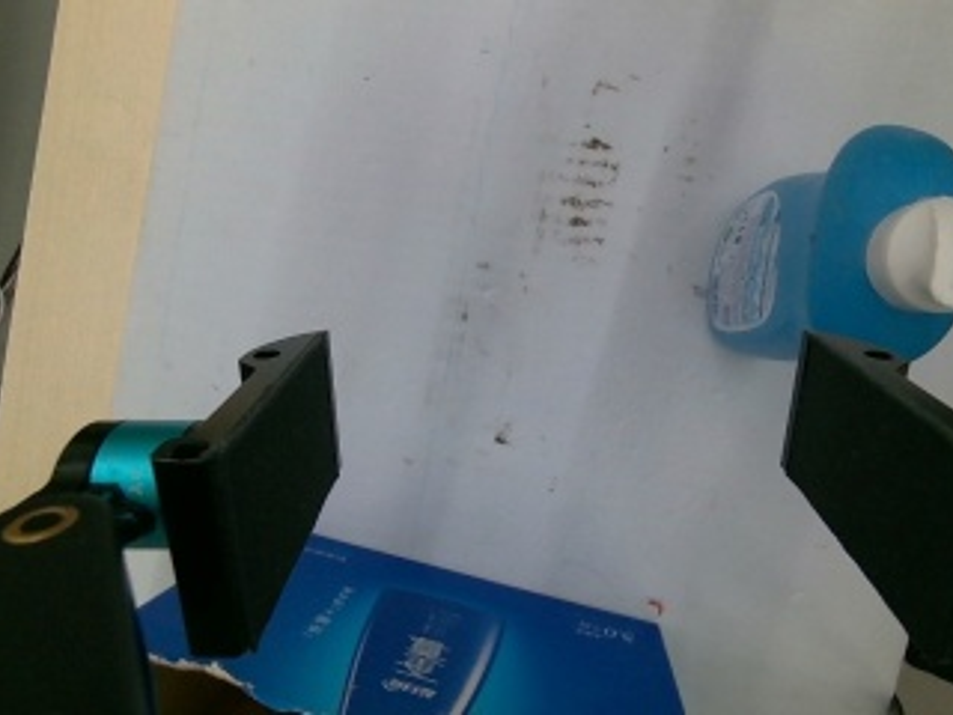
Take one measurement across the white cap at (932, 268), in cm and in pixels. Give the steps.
Real span ≈ 3.1 cm
Opposite edges: (932, 201), (932, 311)
Span in the image = 311 - 201 = 110 px
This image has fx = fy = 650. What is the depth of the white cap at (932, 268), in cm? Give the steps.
Distance = focal length × real span / span in the image = 650 × 3.1 / 110 = 18.3 cm
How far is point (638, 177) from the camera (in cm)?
37.3
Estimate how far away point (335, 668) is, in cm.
27.1
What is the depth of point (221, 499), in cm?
7.0
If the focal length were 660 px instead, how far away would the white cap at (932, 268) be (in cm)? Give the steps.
Distance = focal length × real span / span in the image = 660 × 3.1 / 110 = 18.6 cm
